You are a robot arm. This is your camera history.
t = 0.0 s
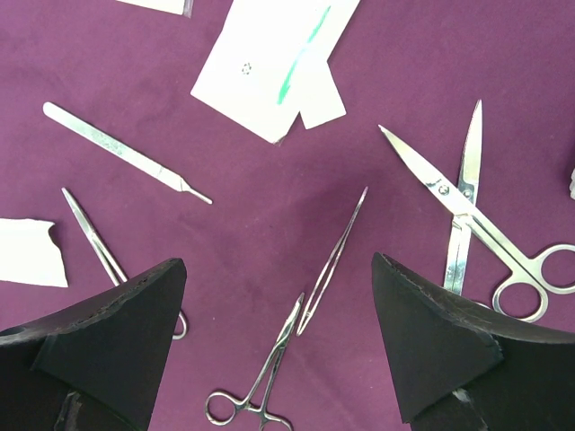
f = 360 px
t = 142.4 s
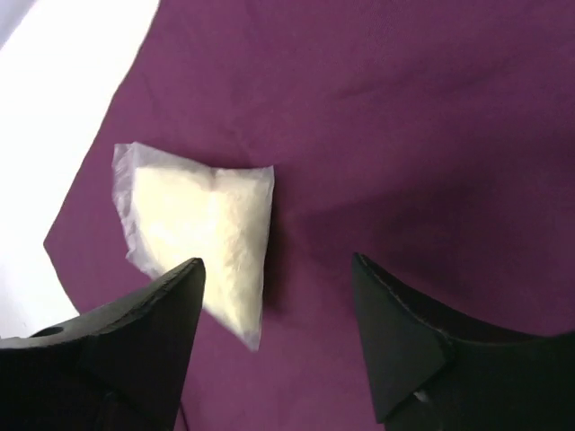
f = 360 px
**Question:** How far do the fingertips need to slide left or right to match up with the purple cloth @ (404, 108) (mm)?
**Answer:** right 50

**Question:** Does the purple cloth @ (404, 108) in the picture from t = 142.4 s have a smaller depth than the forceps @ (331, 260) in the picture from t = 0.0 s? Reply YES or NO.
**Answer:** YES.

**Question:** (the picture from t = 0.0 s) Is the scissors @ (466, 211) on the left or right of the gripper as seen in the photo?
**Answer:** right

